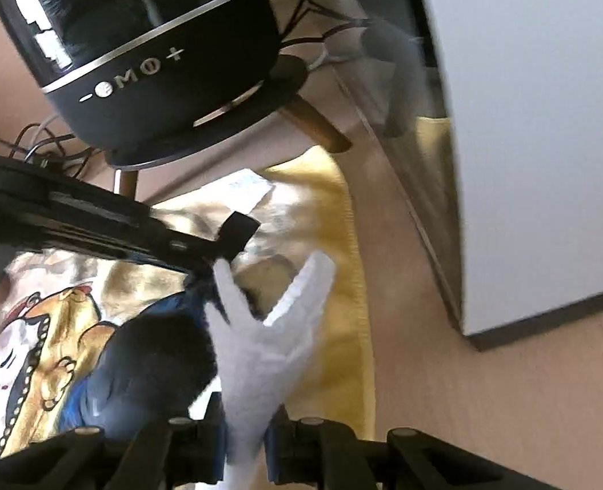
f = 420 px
1. Check: the point at (476, 56) nearer than 2 in to camera? Return a boolean.
False
2. What's the distance to the point at (292, 232) from the camera position?
10.5 in
3. Need the farther of the point at (172, 247) and the point at (145, 27) from the camera.
The point at (145, 27)
4. Could you figure out which of the point at (564, 346) and the point at (582, 148) is farther away?
The point at (564, 346)
5. From the camera, how far is the point at (510, 19)?
3.4 in
6. how far is it the point at (145, 27) to the point at (172, 247)
5.9 in
7. Please compute the straight-line distance between the point at (476, 56) and the point at (510, 19).
0.6 in
